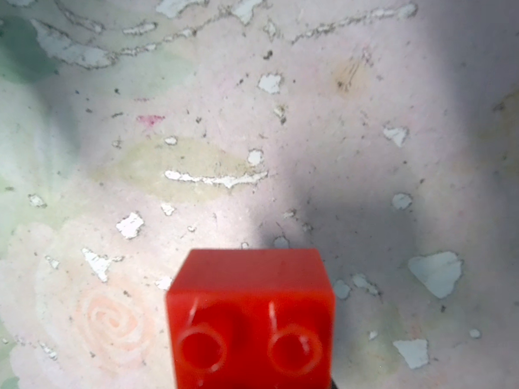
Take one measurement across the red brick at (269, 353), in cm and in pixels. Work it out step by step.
Actual span ≈ 3.3 cm
Opposite edges: (172, 353), (331, 353)
Span in the image = 331 − 172 = 159 px
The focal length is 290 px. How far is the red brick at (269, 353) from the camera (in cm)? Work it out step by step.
Distance from the camera = focal length × actual span / span in the image = 290 × 3.3 / 159 = 6.0 cm
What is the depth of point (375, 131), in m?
0.11
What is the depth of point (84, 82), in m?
0.11
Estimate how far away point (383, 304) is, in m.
0.12
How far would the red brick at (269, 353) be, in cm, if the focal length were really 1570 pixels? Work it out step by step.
Distance from the camera = focal length × actual span / span in the image = 1570 × 3.3 / 159 = 32.6 cm
